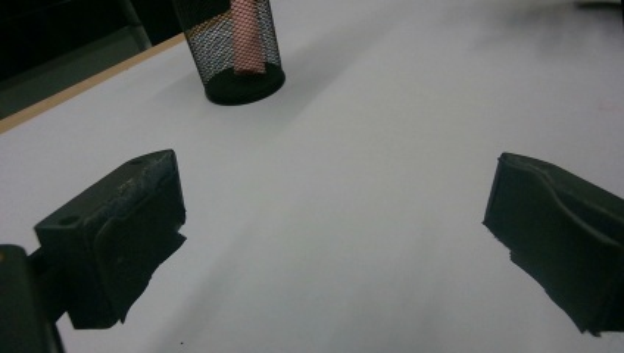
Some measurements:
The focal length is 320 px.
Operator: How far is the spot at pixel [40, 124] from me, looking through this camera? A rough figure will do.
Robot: approximately 13 inches
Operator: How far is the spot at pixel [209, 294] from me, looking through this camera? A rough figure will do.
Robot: approximately 6 inches
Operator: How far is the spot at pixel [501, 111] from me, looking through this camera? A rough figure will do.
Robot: approximately 10 inches
